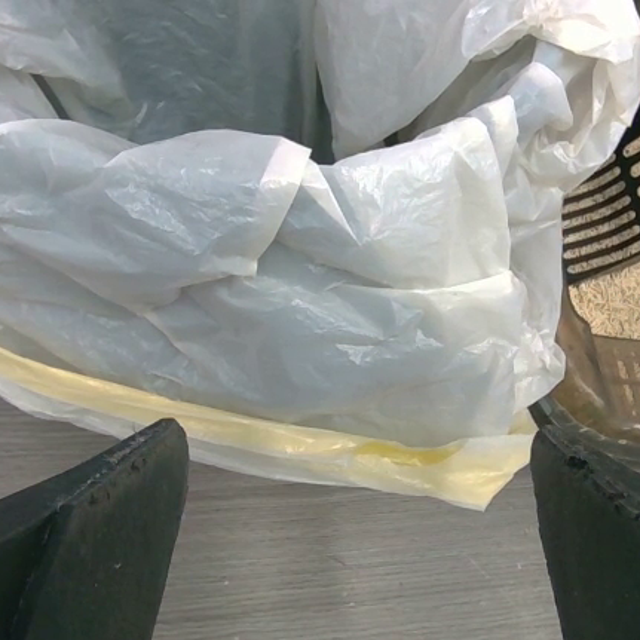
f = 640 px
Operator: gripper pushed 6cm where it points... still short of the bag at (129,248)? Return JSON.
Robot: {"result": false}
Operator: State the lateral offset of the bag at (129,248) with respect to the gripper tips. Report lengths in centimeters. Return JSON. Count right as positive.
Robot: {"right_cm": -5.3}
